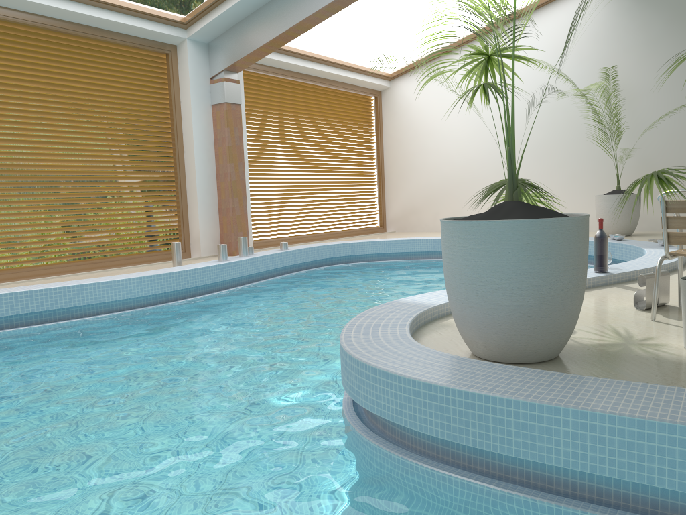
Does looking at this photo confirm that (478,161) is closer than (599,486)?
No

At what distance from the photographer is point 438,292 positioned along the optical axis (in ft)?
13.7

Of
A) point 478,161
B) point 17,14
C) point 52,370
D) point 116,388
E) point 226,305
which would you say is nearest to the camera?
point 116,388

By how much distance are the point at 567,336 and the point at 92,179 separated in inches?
265

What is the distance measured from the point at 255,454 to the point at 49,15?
6478 millimetres

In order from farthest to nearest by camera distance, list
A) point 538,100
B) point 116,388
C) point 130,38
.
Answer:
point 538,100 → point 130,38 → point 116,388

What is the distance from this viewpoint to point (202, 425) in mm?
2760

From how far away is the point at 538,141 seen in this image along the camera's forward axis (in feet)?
35.4

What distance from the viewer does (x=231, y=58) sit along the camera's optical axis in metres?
8.27

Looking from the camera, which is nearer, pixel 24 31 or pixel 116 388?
pixel 116 388

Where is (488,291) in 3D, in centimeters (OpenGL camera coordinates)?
(62, -14, -252)

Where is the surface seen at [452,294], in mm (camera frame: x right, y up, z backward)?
(498, -169, -2703)

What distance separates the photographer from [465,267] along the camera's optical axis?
2.58 meters

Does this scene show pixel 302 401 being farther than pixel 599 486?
Yes

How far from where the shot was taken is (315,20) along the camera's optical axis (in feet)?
24.8

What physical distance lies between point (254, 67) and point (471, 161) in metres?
4.58

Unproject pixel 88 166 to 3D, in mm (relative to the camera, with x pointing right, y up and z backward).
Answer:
(-3252, 1158, -7579)

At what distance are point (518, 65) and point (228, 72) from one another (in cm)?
547

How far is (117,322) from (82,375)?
171cm

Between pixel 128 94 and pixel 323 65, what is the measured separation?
12.7ft

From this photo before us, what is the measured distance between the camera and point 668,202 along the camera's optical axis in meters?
3.31

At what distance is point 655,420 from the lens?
174 centimetres

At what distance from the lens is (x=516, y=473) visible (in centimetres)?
210
